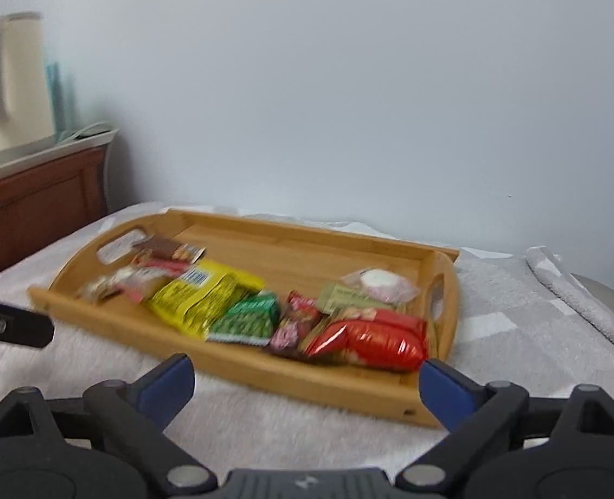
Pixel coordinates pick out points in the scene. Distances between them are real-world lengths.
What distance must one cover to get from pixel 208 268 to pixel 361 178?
1.079 feet

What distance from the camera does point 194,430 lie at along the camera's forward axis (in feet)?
0.75

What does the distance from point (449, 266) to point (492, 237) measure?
0.26 meters

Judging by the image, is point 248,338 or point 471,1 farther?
point 471,1

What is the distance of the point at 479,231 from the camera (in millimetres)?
578

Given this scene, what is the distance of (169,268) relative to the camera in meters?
0.38

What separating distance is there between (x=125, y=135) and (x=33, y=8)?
1.537 ft

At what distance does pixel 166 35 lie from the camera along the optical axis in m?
0.61

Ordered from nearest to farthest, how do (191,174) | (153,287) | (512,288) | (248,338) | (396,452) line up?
(396,452) → (248,338) → (153,287) → (512,288) → (191,174)

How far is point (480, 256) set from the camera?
0.53 m

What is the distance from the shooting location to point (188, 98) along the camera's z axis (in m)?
0.65

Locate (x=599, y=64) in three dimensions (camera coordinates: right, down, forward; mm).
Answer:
(410, -266, 415)

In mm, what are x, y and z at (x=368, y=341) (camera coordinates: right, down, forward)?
(41, 61, 260)

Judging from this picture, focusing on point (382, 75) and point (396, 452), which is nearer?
point (396, 452)

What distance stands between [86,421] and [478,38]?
23.27 inches

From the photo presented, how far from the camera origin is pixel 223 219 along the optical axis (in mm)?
511

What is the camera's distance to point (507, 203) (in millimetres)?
547

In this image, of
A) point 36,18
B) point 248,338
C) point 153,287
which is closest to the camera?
point 248,338

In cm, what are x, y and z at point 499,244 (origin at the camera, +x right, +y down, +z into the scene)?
(29.7, -0.9, 57.4)

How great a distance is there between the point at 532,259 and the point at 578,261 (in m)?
0.13

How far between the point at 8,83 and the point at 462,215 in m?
0.72

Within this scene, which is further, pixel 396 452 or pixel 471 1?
pixel 471 1

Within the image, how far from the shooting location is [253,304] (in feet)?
1.04
